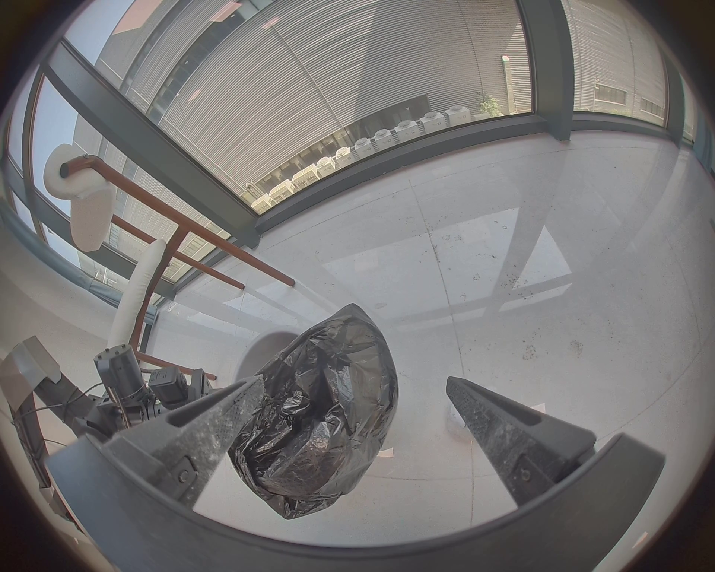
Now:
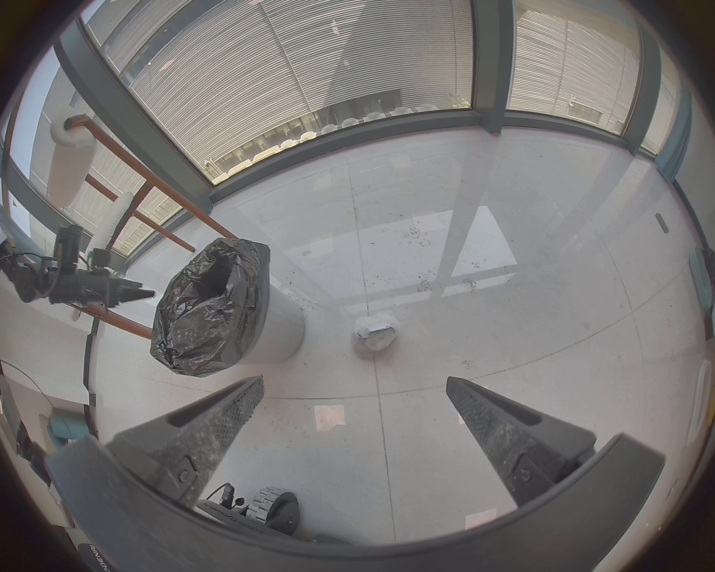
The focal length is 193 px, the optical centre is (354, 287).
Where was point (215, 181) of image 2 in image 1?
[259, 209]
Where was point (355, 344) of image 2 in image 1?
[449, 421]
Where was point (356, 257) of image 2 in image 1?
[446, 312]
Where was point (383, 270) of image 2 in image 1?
[480, 331]
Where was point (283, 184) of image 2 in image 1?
[338, 213]
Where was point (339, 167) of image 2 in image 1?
[402, 190]
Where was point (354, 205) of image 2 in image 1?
[432, 242]
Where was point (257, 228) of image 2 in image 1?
[314, 267]
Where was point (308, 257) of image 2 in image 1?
[383, 310]
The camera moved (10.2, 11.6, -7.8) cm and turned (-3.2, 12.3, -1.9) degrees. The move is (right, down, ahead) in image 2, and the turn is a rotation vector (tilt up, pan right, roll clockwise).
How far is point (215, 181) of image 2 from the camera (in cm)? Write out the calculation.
In image 1: (259, 209)
Lens distortion: too large to triangulate
Depth by eye ≈ 84.3 cm
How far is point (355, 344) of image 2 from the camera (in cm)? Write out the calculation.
In image 1: (449, 421)
Lens distortion: too large to triangulate
Depth by eye ≈ 42.3 cm
